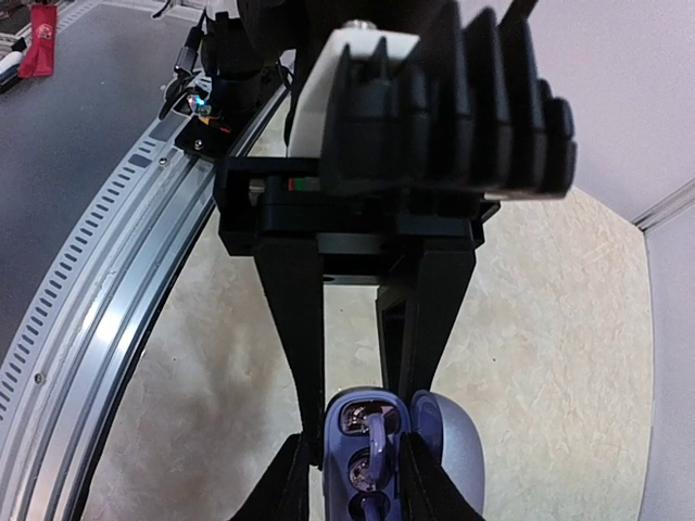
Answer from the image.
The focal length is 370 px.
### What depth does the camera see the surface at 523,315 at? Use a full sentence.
The distance from the camera to the surface at 523,315 comes out to 427 mm.

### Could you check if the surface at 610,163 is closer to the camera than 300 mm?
no

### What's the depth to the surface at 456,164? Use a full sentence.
The distance from the camera to the surface at 456,164 comes out to 41 mm.

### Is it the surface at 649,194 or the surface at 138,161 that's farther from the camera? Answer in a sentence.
Looking at the surface at 649,194 and the surface at 138,161, the one further back is the surface at 649,194.

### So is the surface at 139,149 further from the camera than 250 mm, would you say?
yes

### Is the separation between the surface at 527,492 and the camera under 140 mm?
no

